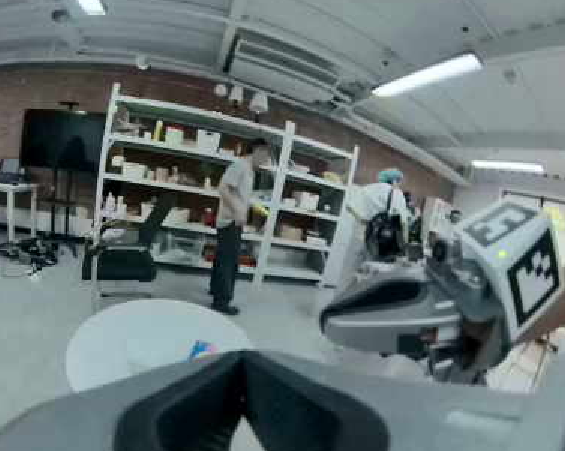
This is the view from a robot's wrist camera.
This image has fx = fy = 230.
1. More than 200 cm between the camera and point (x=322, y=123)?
Yep
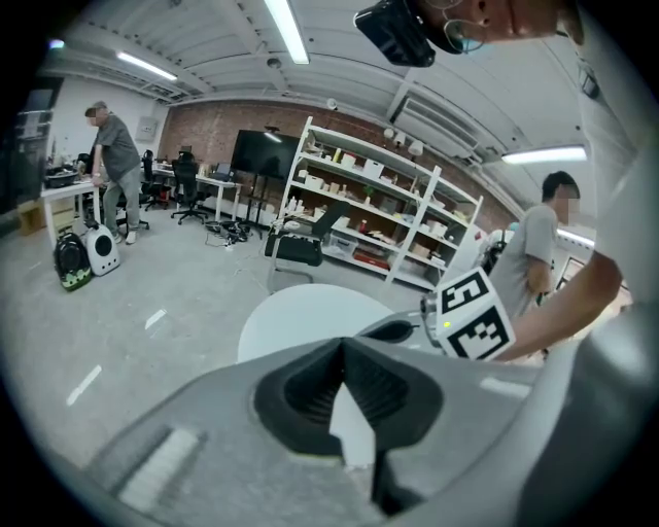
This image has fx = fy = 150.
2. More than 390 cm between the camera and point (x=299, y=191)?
Nope
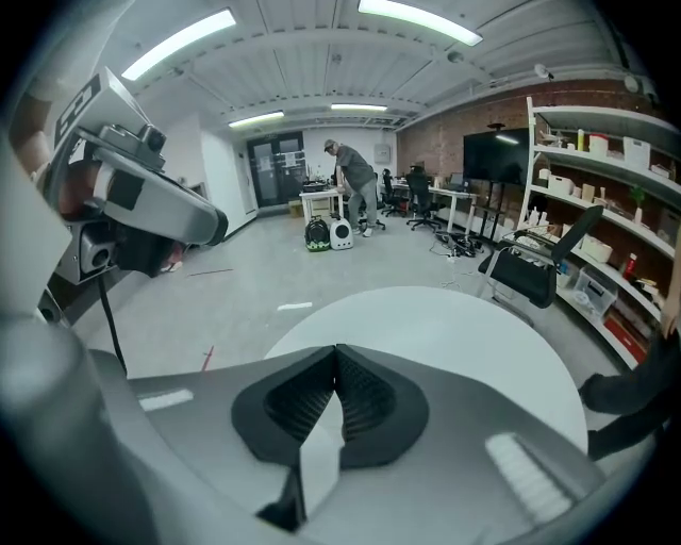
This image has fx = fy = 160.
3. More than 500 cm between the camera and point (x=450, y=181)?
Nope
